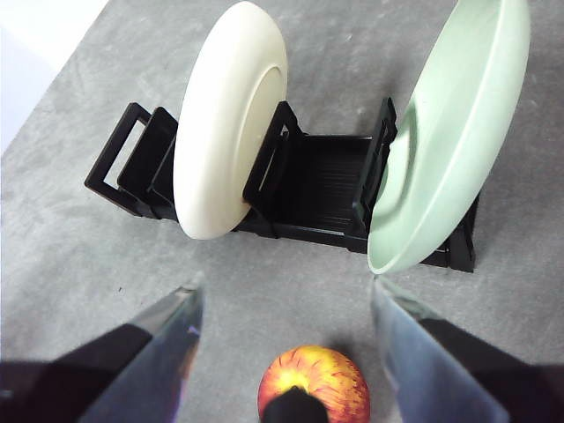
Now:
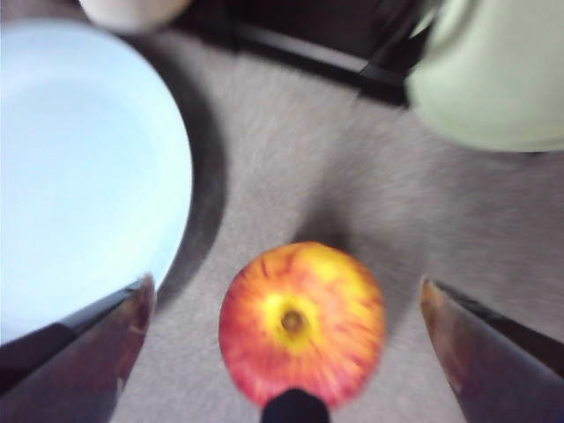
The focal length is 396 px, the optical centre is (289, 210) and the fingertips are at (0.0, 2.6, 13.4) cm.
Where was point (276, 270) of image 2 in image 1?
[286, 361]
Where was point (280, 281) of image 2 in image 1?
[288, 366]
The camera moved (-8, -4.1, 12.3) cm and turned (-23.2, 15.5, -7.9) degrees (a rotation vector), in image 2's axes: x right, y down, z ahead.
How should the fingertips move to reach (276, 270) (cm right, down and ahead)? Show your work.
In image 1: (286, 361)
Lens distortion: small
Without the rotation = (286, 361) rotated by (23.2, -15.5, 7.9) degrees = (169, 187)
Parallax in x = 169 - 276 = -107 px
Pixels from centre = 169 - 289 = -120 px
Depth = (focal length * move right - pixels from centre * move ahead) / parallax = (396 * (-8) - (-120) * 12.3) / (-107) = (-3168 - (-1476)) / (-107) = -1692 / (-107) = 15.8 cm
Right of the camera = (x - centre x) * depth / focal length = (276 - 289) * 15.8 / 396 = -0.5 cm
Down from the camera = (y - centre y) * depth / focal length = (270 - 210) * 15.8 / 396 = 2.4 cm
From the fingertips = (right, down, depth) - fingertips = (-0.5, 2.4, 15.8) - (0.0, 2.6, 13.4) = (-0.5, -0.2, 2.4) cm
Is that point where the fingertips would close? no
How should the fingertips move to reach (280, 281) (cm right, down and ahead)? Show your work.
In image 1: (288, 366)
Lens distortion: small
Without the rotation = (288, 366) rotated by (23.2, -15.5, 7.9) degrees = (171, 192)
Parallax in x = 171 - 280 = -109 px
Pixels from centre = 171 - 289 = -118 px
Depth = (focal length * move right - pixels from centre * move ahead) / parallax = (396 * (-8) - (-118) * 12.3) / (-109) = (-3168 - (-1451.4)) / (-109) = -1716.6 / (-109) = 15.7 cm
Right of the camera = (x - centre x) * depth / focal length = (280 - 289) * 15.7 / 396 = -0.4 cm
Down from the camera = (y - centre y) * depth / focal length = (281 - 210) * 15.7 / 396 = 2.8 cm
From the fingertips = (right, down, depth) - fingertips = (-0.4, 2.8, 15.7) - (0.0, 2.6, 13.4) = (-0.4, 0.2, 2.3) cm
Is that point where the fingertips would close? no
